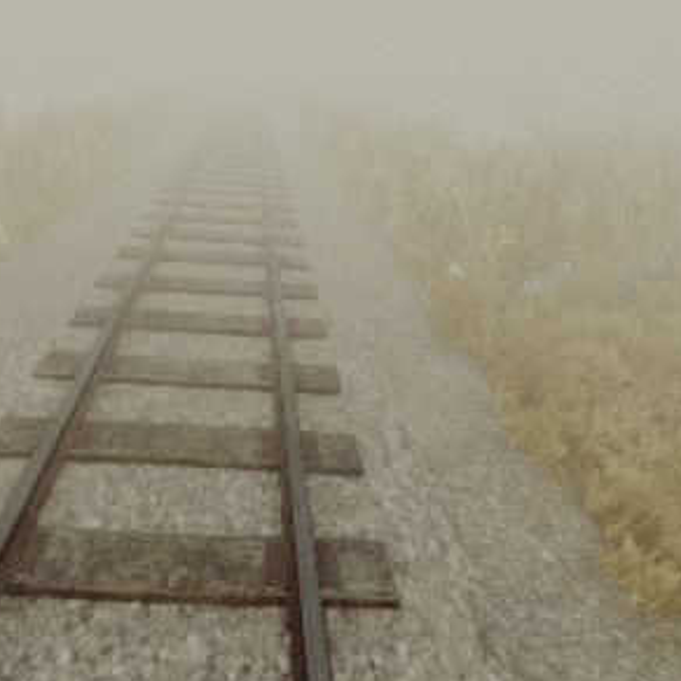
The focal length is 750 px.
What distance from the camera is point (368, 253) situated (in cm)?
1134

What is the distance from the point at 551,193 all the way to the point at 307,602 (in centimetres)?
1024

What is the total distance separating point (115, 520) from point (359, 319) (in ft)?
14.5

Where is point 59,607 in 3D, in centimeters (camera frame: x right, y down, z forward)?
(-137, 127, 365)

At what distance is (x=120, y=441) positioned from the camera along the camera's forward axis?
503 cm

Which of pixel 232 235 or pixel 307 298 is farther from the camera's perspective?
pixel 232 235

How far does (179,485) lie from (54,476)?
0.76m

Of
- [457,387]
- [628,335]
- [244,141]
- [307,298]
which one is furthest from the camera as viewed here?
[244,141]

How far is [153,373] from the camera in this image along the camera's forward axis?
608 cm

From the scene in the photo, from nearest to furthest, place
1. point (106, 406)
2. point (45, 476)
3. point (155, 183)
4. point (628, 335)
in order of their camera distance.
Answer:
point (45, 476)
point (106, 406)
point (628, 335)
point (155, 183)

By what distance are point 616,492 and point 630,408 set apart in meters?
1.92

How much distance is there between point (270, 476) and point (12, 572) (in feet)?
5.66

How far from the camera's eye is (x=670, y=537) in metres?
5.25

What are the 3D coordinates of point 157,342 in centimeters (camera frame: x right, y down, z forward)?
(-171, 0, 684)

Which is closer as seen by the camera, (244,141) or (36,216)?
(36,216)

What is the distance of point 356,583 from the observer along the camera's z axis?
401cm

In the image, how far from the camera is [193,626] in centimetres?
366

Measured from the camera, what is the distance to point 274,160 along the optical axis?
18.8 m

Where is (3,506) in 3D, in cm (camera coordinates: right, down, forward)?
(-197, 95, 429)

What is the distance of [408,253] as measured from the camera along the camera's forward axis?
1131 cm

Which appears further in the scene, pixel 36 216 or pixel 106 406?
pixel 36 216
